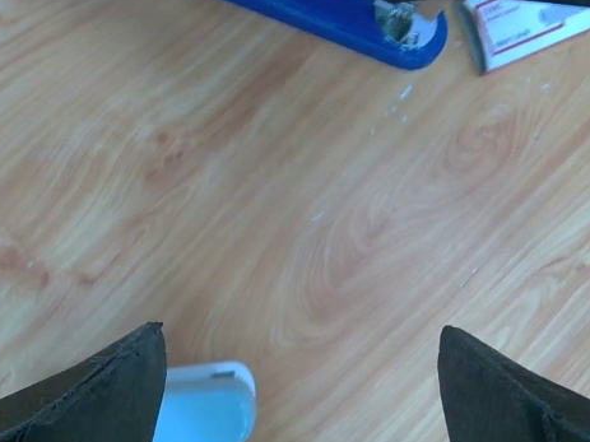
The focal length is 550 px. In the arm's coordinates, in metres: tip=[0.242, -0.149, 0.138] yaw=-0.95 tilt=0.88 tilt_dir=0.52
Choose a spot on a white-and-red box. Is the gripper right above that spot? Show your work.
White-and-red box: at (533, 26)
Going straight down, the gripper lands at: (271, 301)
Gap right in the image ≈ 0.133 m
Gap up in the image ≈ 0.142 m
Image right, in the arm's axes = (cos(yaw), sin(yaw)) = (cos(-0.95), sin(-0.95)) = (0.582, -0.813)
Image up, in the arm's axes = (-sin(yaw), cos(yaw)) = (0.813, 0.582)
Move = gap right × image right + gap up × image up = 0.133 × (0.582, -0.813) + 0.142 × (0.813, 0.582) = (0.193, -0.025) m
Goal = tip + move = (0.242, -0.149) + (0.193, -0.025) = (0.435, -0.174) m
Distance to move = √(0.193² + (-0.025)²) = 0.195 m
Lined up (within 0.02 m)? 0.195 ≥ 0.02, so no
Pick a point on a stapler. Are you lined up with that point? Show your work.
Stapler: at (291, 0)
Going straight down, the gripper lands at: (271, 301)
Gap right in the image ≈ 0.003 m
Gap up in the image ≈ 0.122 m
Image right, in the arm's axes = (cos(yaw), sin(yaw)) = (cos(-0.95), sin(-0.95)) = (0.582, -0.813)
Image up, in the arm's axes = (-sin(yaw), cos(yaw)) = (0.813, 0.582)
Move = gap right × image right + gap up × image up = 0.003 × (0.582, -0.813) + 0.122 × (0.813, 0.582) = (0.101, 0.069) m
Goal = tip + move = (0.242, -0.149) + (0.101, 0.069) = (0.343, -0.080) m
Distance to move = √(0.101² + 0.069²) = 0.122 m
Lined up (within 0.02 m)? 0.122 ≥ 0.02, so no
